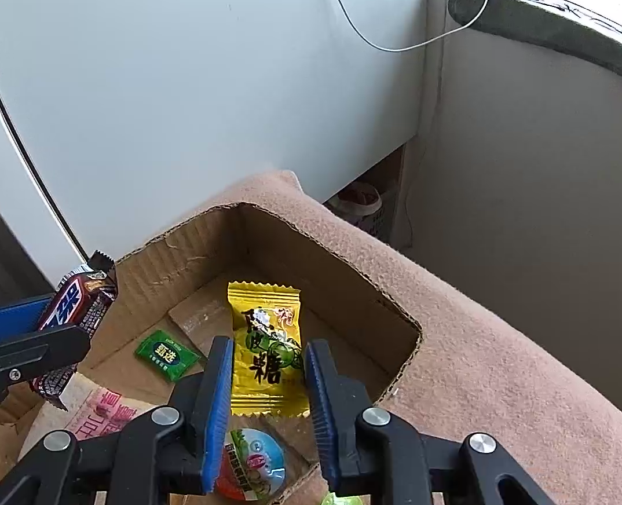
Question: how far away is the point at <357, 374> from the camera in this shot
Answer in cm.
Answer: 21.4 cm.

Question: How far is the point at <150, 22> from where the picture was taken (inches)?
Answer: 8.4 in.

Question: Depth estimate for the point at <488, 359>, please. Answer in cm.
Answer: 21.9 cm.

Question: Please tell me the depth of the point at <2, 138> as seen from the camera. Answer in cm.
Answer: 16.4 cm.

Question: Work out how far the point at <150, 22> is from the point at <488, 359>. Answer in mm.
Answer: 350 mm.

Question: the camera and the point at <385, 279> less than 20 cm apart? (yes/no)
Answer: No.

